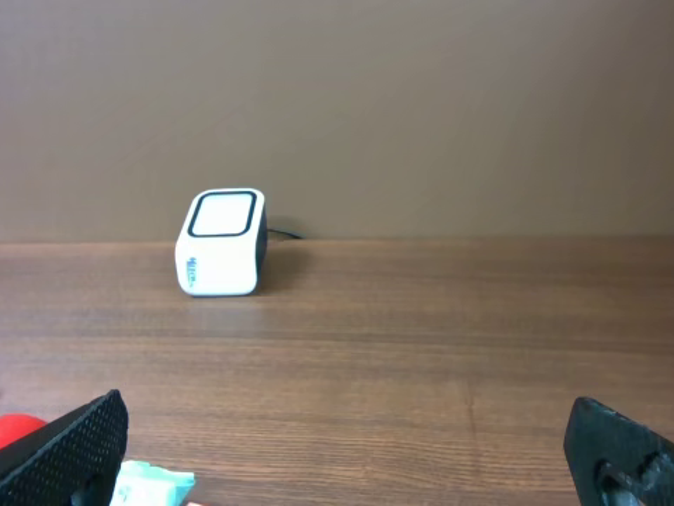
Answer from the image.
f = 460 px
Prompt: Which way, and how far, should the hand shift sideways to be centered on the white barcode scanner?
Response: The left-right offset of the white barcode scanner with respect to the end effector is 0.139 m left.

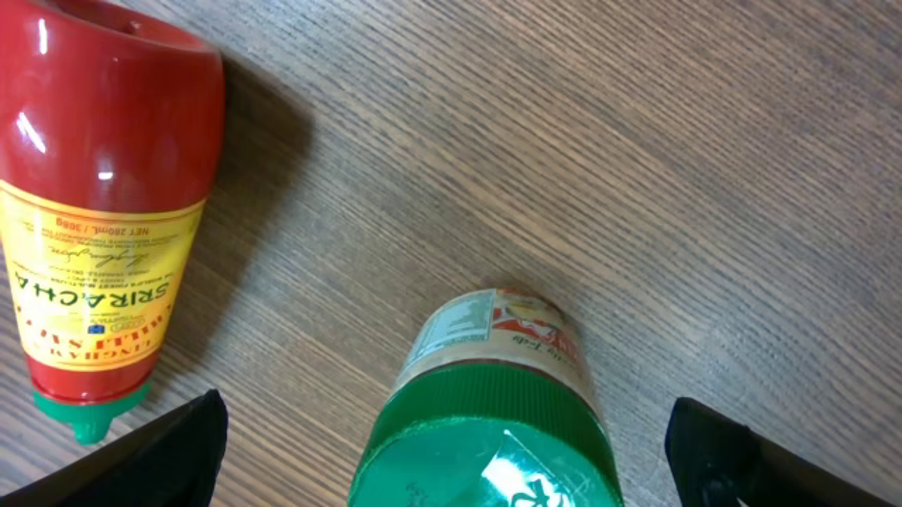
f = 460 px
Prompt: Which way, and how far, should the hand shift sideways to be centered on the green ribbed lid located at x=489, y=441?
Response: The left-right offset of the green ribbed lid located at x=489, y=441 with respect to the end effector is 0.010 m right.

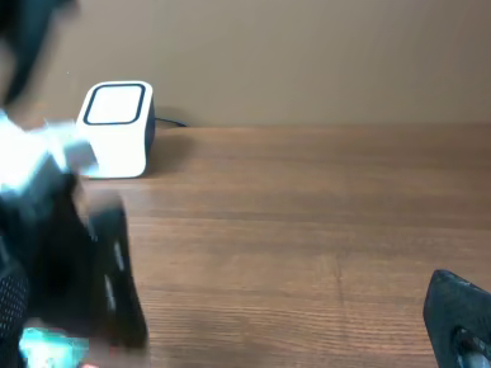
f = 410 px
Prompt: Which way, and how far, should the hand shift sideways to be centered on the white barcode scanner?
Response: The left-right offset of the white barcode scanner with respect to the end effector is 0.140 m left.

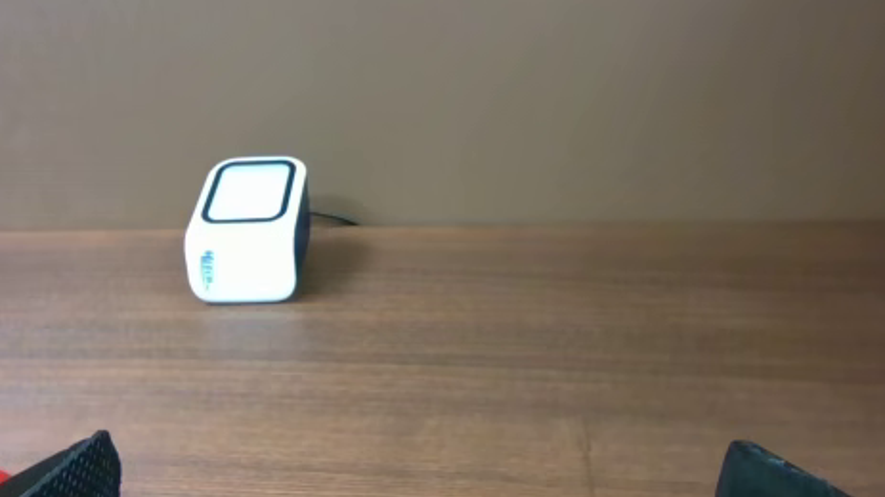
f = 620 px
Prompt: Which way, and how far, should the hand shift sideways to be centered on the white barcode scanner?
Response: The left-right offset of the white barcode scanner with respect to the end effector is 0.139 m left.

